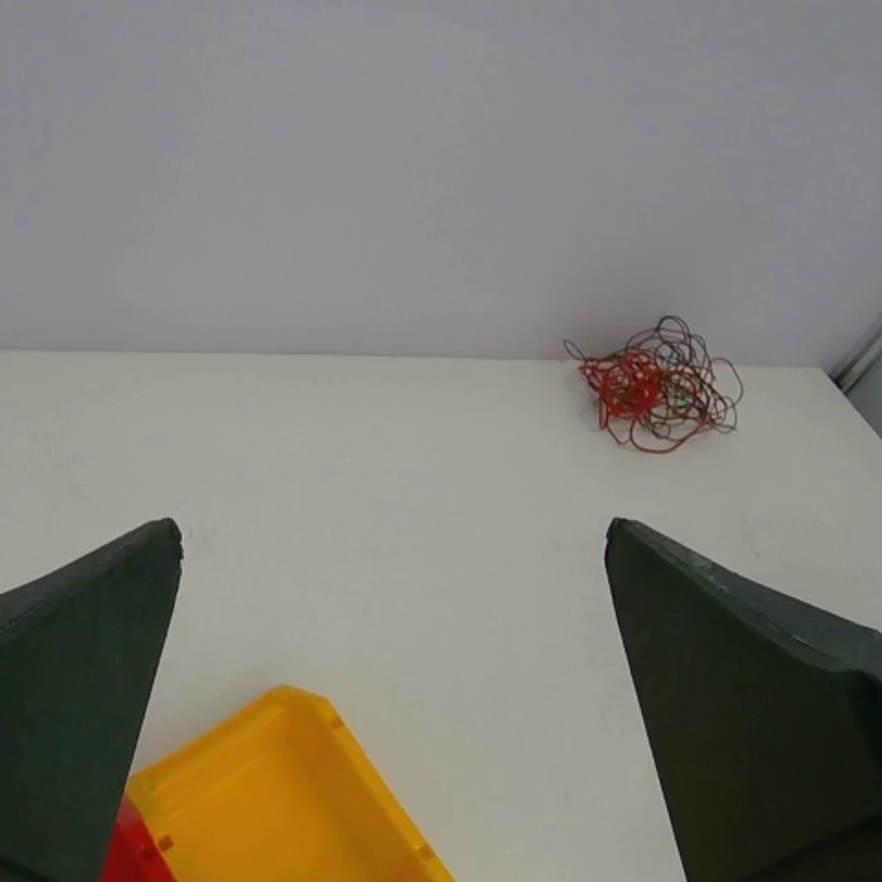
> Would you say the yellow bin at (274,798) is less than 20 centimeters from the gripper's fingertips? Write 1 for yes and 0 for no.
0
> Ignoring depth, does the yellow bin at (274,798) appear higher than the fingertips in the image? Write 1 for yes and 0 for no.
0
